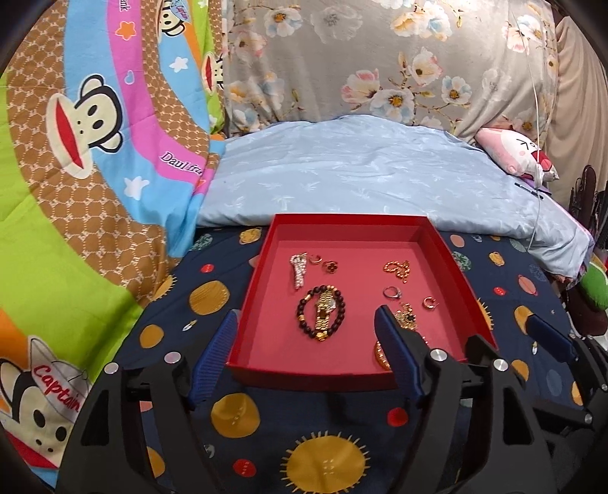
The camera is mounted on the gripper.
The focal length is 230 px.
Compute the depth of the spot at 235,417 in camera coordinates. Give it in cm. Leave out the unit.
16.2

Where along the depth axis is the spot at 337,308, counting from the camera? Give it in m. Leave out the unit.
0.263

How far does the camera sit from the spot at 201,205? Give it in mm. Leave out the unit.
412

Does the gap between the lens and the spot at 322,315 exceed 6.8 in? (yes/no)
Yes

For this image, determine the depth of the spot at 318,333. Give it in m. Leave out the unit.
0.231

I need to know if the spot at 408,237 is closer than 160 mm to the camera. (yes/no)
No

